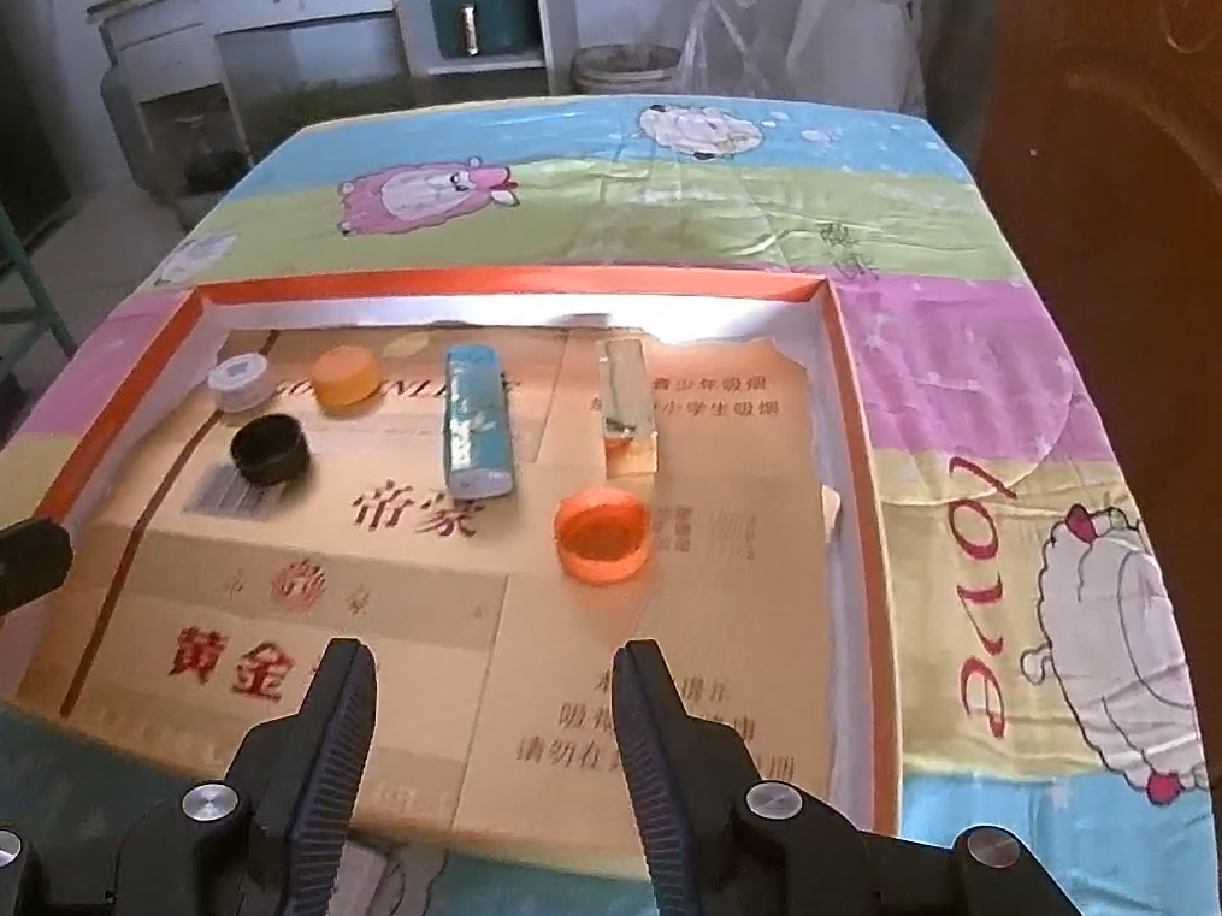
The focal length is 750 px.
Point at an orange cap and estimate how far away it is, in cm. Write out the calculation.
Position in the image: (603, 531)
Edges: (554, 535), (649, 535)
Span in pixels = 649 − 554 = 95 px
Actual span ≈ 3.0 cm
Depth = focal length × actual span ÷ span in pixels = 750 × 3.0 ÷ 95 = 23.7 cm
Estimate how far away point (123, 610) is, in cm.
24.8
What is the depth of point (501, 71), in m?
1.560
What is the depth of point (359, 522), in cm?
25.6
